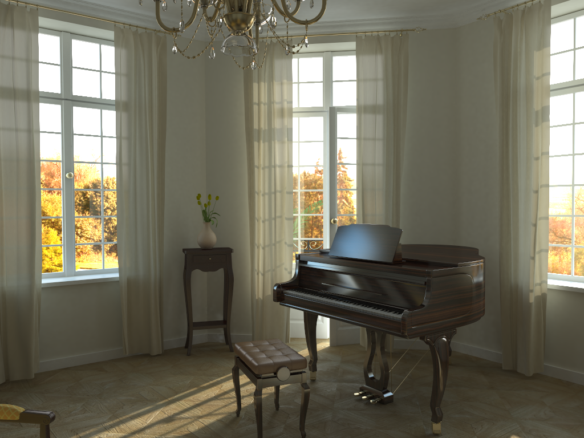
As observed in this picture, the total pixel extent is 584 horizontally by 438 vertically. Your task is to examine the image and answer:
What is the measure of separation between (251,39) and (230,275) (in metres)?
3.92

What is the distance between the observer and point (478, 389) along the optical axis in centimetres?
436

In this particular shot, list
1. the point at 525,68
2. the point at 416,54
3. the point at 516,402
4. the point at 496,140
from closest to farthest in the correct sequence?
the point at 516,402 < the point at 525,68 < the point at 496,140 < the point at 416,54

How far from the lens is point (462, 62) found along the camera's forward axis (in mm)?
5373

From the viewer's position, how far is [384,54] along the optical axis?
541 cm

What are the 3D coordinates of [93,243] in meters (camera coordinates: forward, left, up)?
(5.45, 2.14, -0.26)

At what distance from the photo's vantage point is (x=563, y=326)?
4.59 meters

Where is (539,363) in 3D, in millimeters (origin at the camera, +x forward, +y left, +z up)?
(4566, -2237, -1305)

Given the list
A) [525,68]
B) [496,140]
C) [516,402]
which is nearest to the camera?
[516,402]

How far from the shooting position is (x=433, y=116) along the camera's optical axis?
5493 millimetres

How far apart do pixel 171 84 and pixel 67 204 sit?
5.62ft

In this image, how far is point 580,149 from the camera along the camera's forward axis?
15.6 ft

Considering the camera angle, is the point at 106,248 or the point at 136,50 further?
the point at 106,248

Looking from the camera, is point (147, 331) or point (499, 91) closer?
point (499, 91)

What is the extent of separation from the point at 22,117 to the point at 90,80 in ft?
3.40

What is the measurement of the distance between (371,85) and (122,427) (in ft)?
13.1

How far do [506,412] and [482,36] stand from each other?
3613mm

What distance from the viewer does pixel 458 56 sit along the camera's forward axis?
5412 millimetres

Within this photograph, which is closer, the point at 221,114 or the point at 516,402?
the point at 516,402

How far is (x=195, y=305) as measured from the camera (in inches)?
230

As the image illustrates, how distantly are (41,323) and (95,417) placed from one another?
1.50 meters

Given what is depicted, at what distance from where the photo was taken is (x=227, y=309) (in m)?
5.50

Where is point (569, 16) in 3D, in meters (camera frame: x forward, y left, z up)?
(4.78, -2.62, 1.91)
